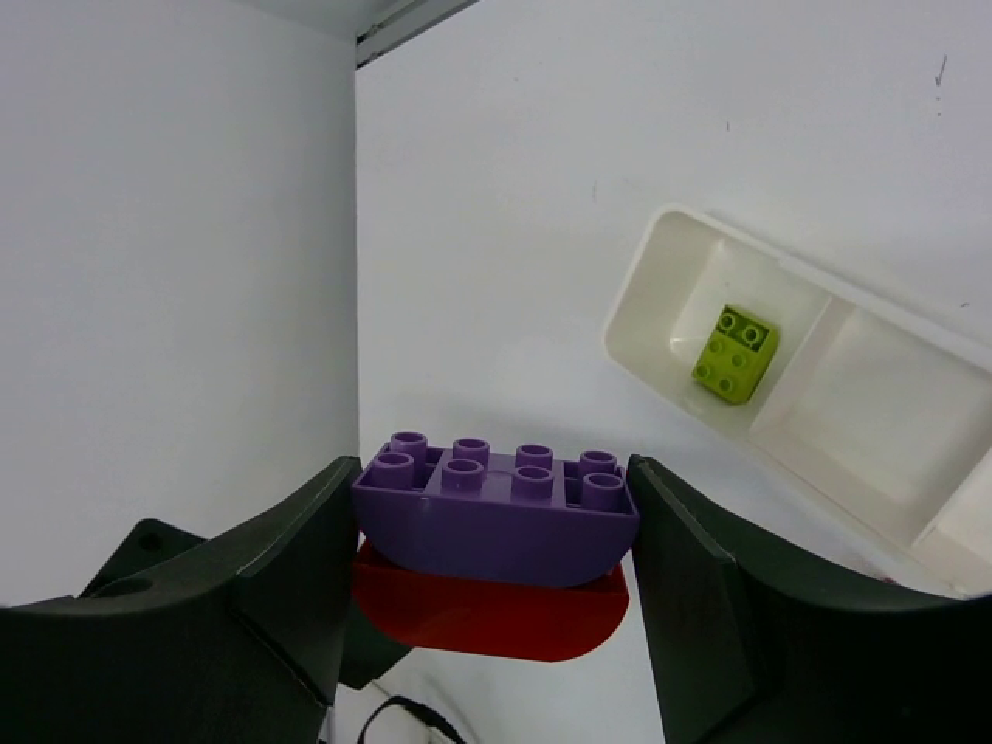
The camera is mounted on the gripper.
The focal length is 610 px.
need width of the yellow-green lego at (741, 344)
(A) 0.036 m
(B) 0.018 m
A
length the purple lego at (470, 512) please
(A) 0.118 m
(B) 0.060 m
B
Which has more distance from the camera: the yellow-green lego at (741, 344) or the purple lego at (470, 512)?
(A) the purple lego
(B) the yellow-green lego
B
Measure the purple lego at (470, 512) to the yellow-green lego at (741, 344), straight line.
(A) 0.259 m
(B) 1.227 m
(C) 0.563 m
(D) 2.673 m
A
